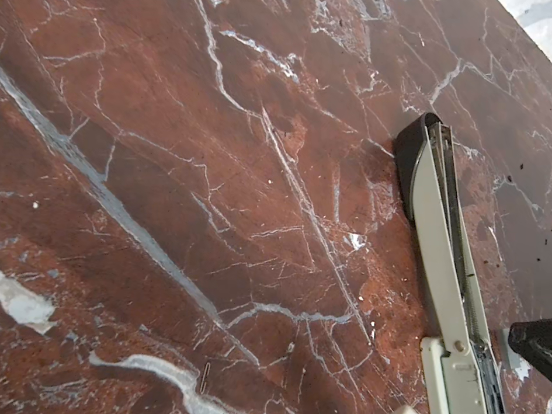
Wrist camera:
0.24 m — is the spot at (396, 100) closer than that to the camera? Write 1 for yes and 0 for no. 0
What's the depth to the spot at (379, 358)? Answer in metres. Maybe 0.227 m.
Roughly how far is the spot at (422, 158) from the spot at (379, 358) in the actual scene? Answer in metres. It comes to 0.126 m.
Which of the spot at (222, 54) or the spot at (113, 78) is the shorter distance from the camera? The spot at (113, 78) is closer to the camera.
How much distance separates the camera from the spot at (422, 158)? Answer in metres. It's roughly 0.275 m from the lens.
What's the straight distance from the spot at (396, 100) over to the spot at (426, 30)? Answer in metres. Roughly 0.096 m.
